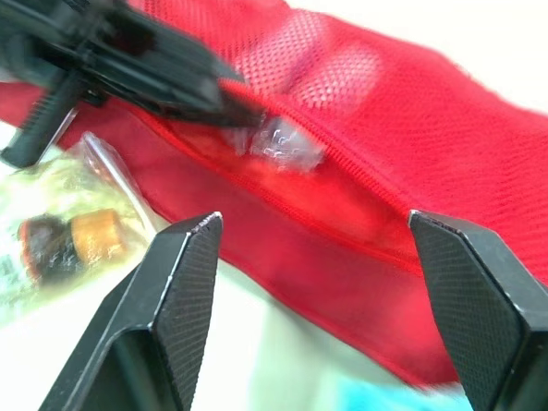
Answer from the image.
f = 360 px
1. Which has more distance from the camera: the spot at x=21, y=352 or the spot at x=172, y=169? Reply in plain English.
The farther one is the spot at x=172, y=169.
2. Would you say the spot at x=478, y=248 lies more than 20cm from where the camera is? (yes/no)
No
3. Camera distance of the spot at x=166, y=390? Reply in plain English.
I'd say 6cm.
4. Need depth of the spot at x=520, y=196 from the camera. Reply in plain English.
Close to 15cm.
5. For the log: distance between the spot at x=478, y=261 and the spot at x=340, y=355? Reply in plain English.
They're about 7cm apart.
